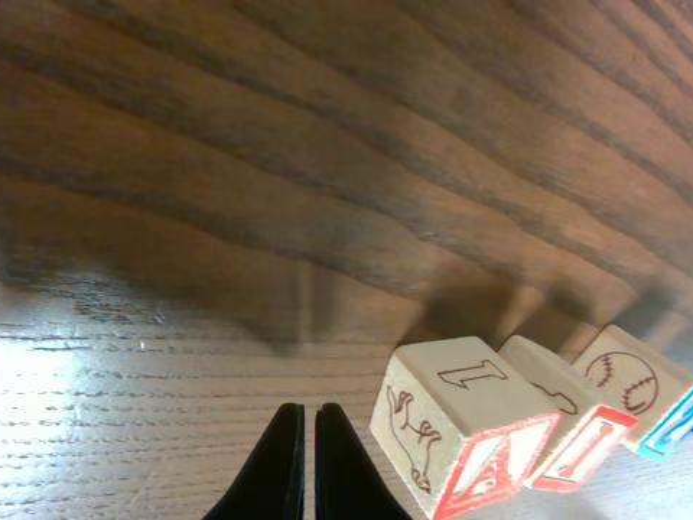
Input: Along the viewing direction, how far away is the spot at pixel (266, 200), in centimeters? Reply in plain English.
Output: The spot at pixel (266, 200) lies at roughly 8.6 cm from the camera.
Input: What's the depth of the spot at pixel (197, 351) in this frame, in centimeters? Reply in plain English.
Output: The spot at pixel (197, 351) lies at roughly 9.5 cm from the camera.
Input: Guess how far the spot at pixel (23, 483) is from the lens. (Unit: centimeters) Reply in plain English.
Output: The image puts the spot at pixel (23, 483) at a depth of 9.0 cm.
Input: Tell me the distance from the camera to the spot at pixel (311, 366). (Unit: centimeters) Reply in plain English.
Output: The distance from the camera to the spot at pixel (311, 366) is 11.2 cm.
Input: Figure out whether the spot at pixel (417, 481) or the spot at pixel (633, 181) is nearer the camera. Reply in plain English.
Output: In the comparison between the spot at pixel (633, 181) and the spot at pixel (417, 481), the closer to the camera is the spot at pixel (417, 481).
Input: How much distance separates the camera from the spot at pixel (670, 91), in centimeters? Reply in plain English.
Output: Judging by eye, the spot at pixel (670, 91) is 12.4 cm from the camera.
